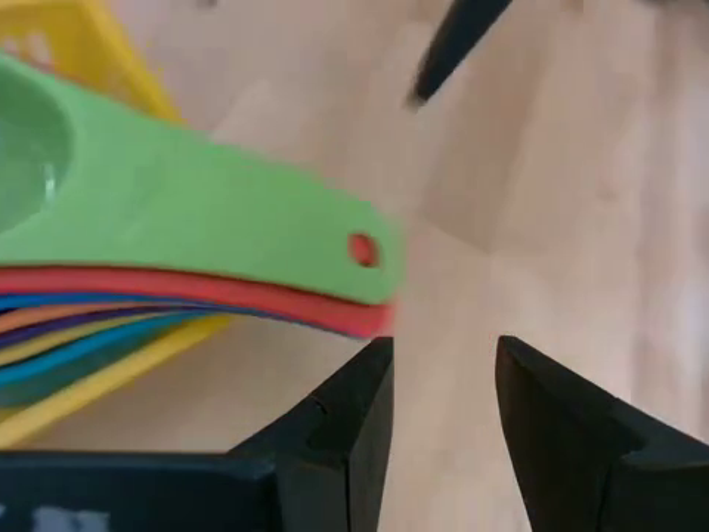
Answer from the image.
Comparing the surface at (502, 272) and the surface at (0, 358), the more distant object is the surface at (502, 272).
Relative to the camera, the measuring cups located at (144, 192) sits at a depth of 10.2 cm.
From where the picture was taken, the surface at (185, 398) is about 16.6 cm away.
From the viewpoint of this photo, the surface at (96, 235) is 9.6 cm away.
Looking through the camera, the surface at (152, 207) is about 10.2 cm away.
